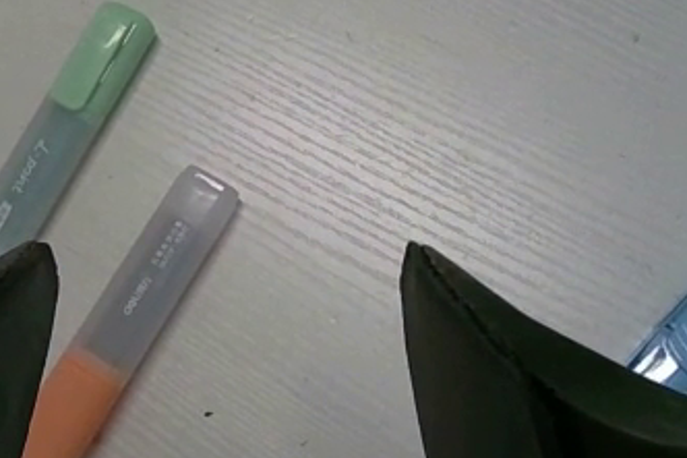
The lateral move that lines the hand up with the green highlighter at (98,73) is 54 millimeters left.
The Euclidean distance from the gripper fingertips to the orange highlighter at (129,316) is 132 millimeters.
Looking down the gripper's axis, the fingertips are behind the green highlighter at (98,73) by 131 millimeters.
